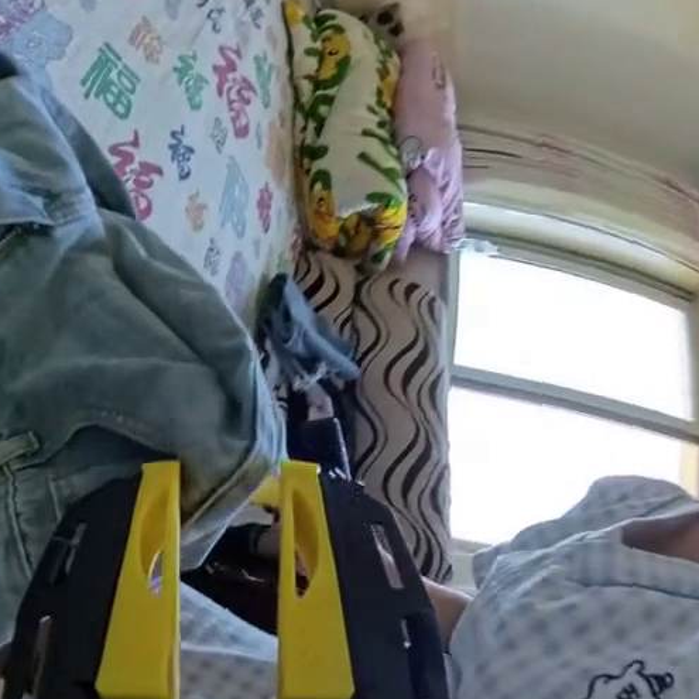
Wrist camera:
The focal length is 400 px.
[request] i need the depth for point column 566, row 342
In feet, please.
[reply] 6 ft
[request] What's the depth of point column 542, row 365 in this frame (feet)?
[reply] 5 ft
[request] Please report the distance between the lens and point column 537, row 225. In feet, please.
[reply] 6 ft
